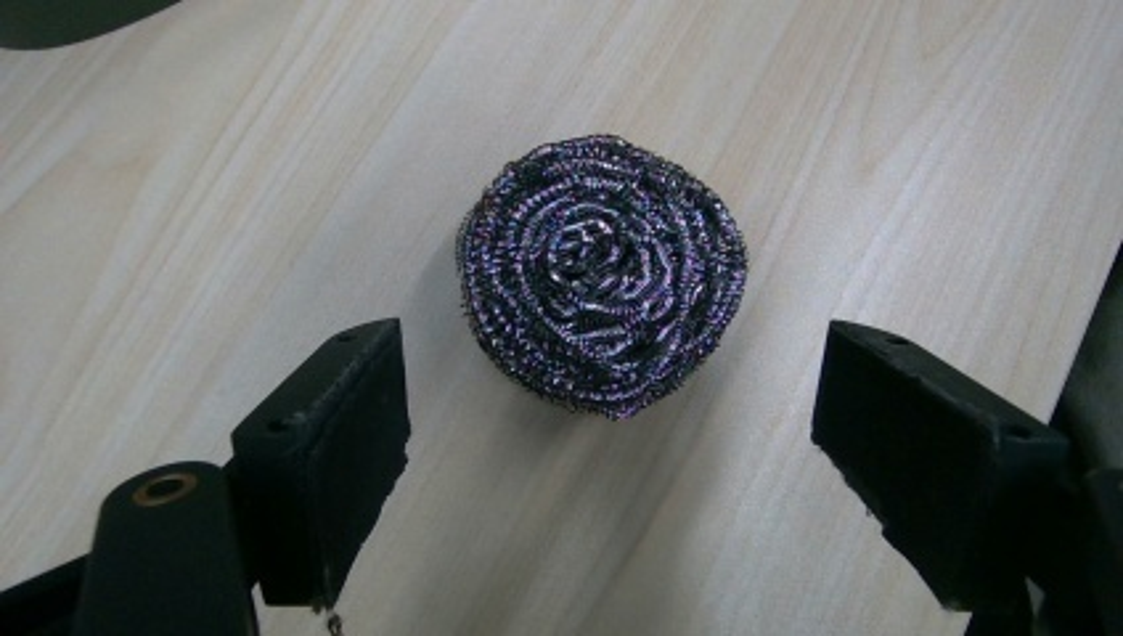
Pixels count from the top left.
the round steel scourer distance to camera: 4.2in
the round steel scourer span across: 2.2in
